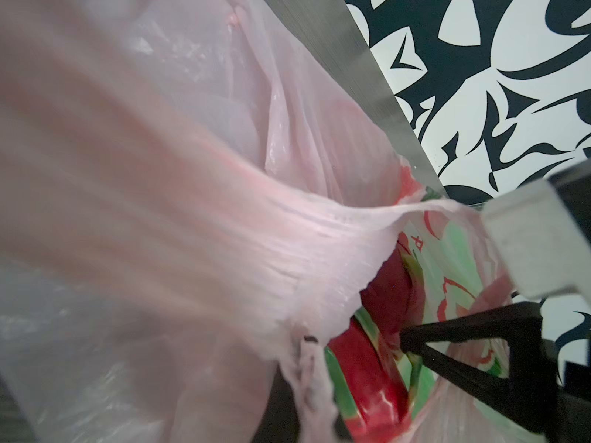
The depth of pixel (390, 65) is 0.540 m.
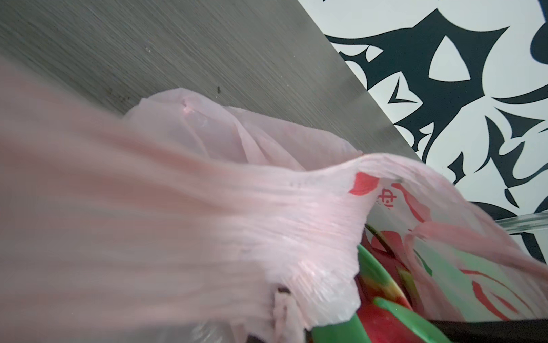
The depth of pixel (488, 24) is 0.454 m.
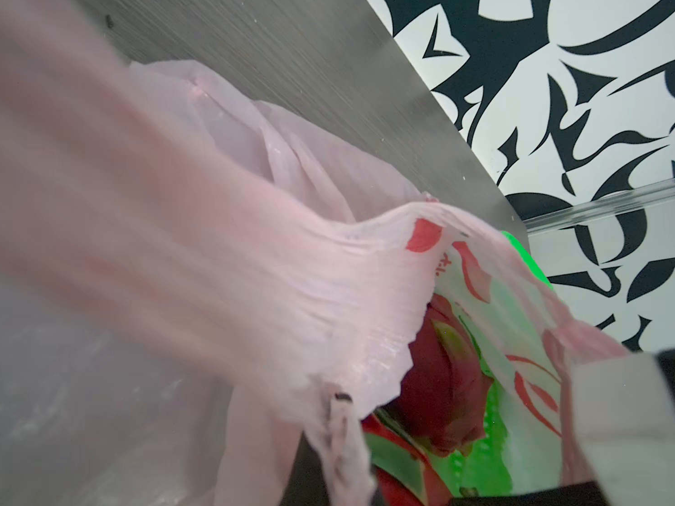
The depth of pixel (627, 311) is 0.714 m.
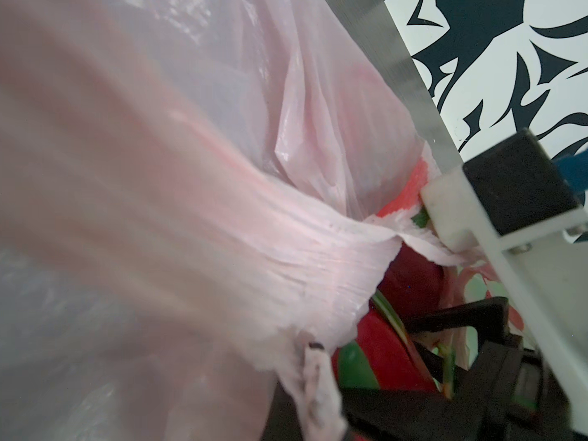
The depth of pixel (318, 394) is 0.075 m.
